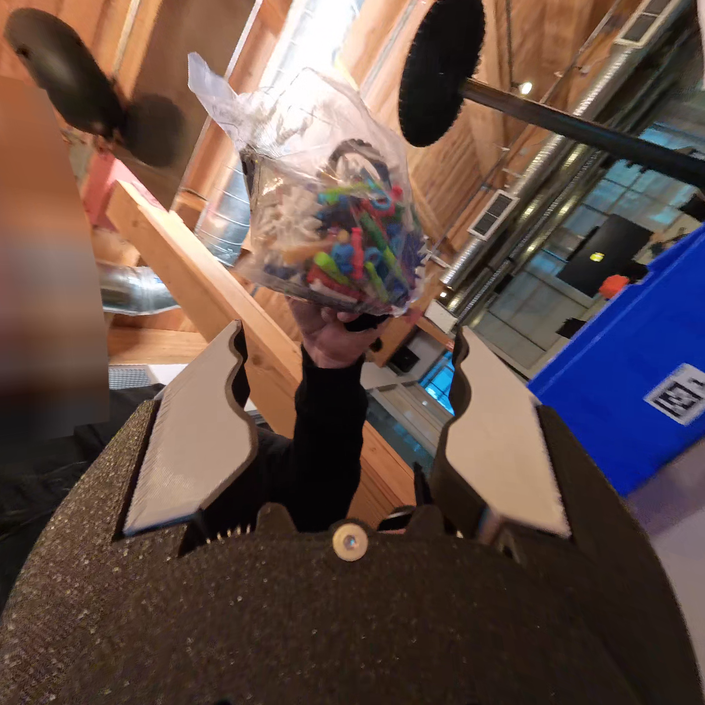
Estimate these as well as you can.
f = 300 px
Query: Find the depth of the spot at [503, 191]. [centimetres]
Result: 419.3
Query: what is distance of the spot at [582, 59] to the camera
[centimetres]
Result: 402.0
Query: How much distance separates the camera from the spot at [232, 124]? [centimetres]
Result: 16.7
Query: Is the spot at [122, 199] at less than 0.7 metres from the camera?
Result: nope
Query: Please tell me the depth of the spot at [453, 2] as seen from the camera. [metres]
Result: 0.850
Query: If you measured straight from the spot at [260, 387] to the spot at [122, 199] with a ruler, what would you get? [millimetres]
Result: 1292
